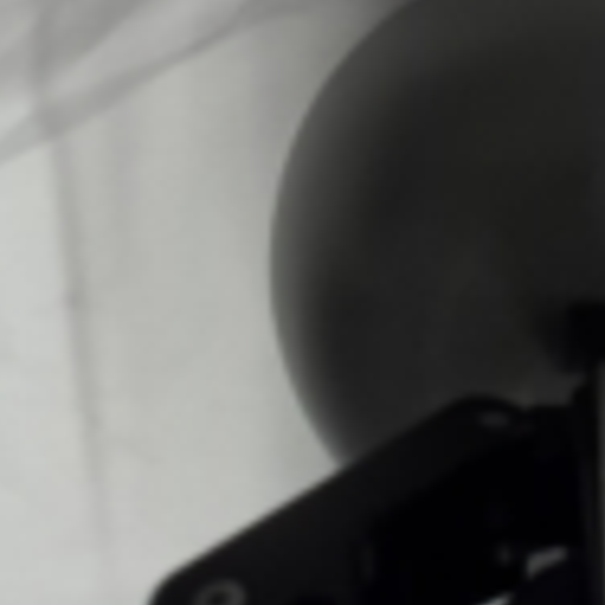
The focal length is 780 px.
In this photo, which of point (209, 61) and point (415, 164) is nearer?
point (415, 164)

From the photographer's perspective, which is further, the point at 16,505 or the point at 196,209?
the point at 16,505

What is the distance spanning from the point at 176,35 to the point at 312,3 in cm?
3.7

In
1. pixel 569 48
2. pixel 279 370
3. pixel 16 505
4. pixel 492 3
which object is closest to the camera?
pixel 569 48

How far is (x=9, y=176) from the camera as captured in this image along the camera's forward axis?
0.766ft

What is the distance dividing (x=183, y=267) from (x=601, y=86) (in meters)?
0.132

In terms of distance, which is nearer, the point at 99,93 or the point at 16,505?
the point at 99,93

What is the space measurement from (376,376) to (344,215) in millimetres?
35

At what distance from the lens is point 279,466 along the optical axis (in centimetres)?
25.2

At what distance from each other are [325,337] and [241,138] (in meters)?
0.075

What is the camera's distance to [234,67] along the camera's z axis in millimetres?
213

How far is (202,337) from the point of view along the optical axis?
24.1cm

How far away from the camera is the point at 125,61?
21.7cm

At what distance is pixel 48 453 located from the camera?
0.262 metres

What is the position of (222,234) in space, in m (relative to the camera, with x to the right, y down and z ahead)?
(-0.022, -0.020, 0.230)

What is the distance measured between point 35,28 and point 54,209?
4.9cm

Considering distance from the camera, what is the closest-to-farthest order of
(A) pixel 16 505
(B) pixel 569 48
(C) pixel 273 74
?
(B) pixel 569 48, (C) pixel 273 74, (A) pixel 16 505

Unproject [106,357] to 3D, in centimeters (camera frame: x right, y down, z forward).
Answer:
(-5.6, 1.5, 24.8)

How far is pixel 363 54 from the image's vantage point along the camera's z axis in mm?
201

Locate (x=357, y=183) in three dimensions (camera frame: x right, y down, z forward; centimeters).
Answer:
(1.2, -2.6, 16.6)

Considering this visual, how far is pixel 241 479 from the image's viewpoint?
25.6 centimetres

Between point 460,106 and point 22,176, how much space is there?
0.437 feet

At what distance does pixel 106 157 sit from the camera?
227 mm
